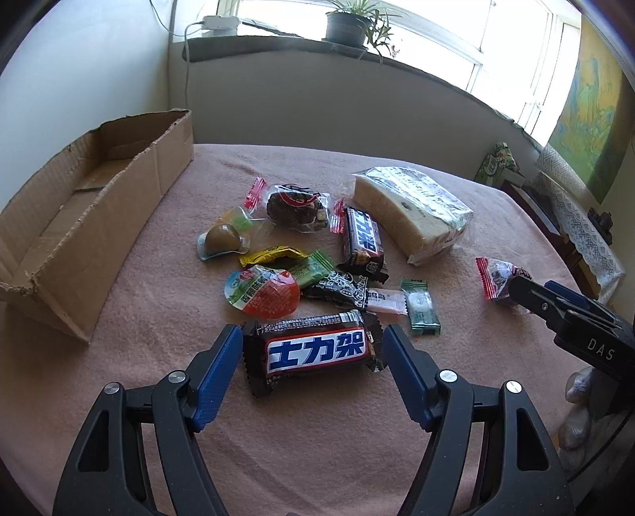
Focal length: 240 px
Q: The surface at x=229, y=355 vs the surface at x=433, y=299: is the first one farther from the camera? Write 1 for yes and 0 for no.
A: 0
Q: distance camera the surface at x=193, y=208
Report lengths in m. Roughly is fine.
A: 0.20 meters, roughly.
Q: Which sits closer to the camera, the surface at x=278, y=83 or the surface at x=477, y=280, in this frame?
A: The surface at x=477, y=280, by the look of it.
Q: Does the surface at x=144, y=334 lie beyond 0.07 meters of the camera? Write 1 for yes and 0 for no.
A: 1
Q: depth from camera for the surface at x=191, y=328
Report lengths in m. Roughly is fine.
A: Looks like 0.13 meters.
